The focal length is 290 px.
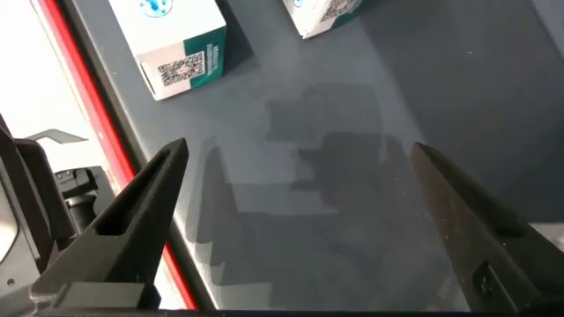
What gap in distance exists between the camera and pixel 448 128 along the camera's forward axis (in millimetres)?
197

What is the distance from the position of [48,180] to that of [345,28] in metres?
0.43

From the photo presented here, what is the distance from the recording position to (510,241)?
7.5 cm

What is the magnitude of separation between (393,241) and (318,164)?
0.07 m

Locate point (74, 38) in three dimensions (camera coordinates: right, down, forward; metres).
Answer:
(-0.117, -0.069, 0.162)

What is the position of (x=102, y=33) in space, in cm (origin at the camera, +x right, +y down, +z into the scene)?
(-10.1, -7.1, 16.1)

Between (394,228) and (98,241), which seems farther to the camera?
(394,228)

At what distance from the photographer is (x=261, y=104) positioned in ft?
0.57

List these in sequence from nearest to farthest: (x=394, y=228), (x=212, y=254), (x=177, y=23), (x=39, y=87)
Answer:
(x=177, y=23)
(x=212, y=254)
(x=394, y=228)
(x=39, y=87)

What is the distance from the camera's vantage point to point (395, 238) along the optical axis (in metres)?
0.18

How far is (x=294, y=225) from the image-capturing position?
16.6cm

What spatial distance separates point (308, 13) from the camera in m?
0.16

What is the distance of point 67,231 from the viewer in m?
0.39

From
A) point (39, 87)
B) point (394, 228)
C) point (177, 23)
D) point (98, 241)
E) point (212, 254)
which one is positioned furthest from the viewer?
point (39, 87)

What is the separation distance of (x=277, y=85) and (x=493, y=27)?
0.17 m

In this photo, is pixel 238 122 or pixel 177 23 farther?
pixel 238 122

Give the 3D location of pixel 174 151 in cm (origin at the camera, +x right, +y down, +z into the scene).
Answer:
(-4.1, -0.3, 11.0)

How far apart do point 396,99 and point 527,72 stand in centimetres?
11.0

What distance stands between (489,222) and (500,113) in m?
0.17

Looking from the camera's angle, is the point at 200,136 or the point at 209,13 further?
the point at 200,136

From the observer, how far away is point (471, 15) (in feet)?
0.70

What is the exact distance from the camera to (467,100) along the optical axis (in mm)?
203

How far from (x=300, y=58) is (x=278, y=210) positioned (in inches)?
3.78
